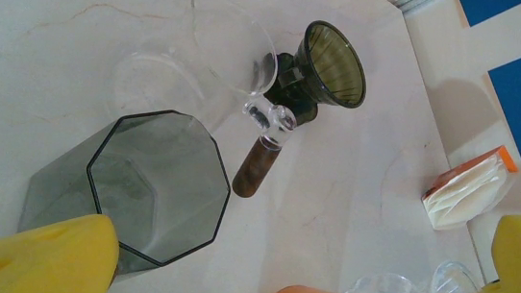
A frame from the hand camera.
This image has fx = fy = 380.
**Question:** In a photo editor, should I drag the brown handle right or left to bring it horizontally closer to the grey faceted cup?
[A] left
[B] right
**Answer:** A

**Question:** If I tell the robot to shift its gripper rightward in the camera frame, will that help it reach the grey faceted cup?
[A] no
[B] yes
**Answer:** A

